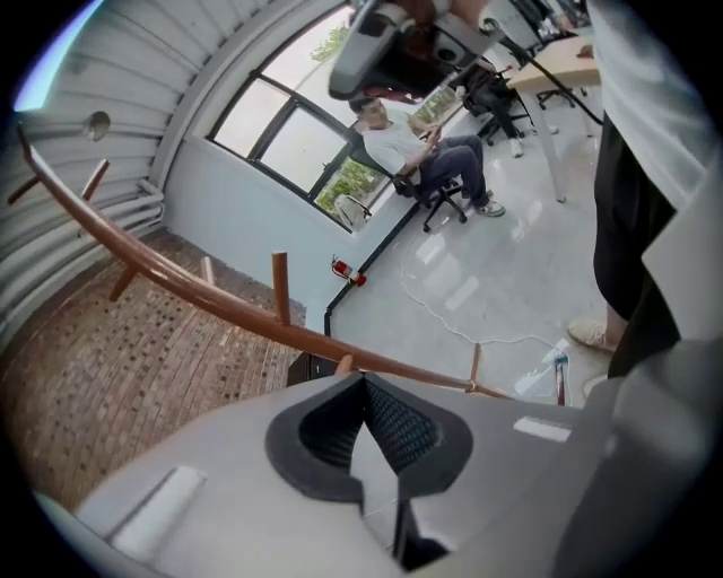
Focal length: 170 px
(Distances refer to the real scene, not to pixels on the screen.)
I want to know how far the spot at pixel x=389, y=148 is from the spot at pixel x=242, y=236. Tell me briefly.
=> Approximately 5.6 ft.
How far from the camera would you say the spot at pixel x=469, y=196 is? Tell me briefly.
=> Roughly 3.9 ft.
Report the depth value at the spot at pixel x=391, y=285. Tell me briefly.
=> 5.3 ft from the camera.
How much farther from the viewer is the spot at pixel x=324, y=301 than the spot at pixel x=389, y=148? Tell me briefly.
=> Around 4.2 ft, I think.
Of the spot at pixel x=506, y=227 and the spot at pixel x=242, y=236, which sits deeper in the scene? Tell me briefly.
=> Probably the spot at pixel x=242, y=236.
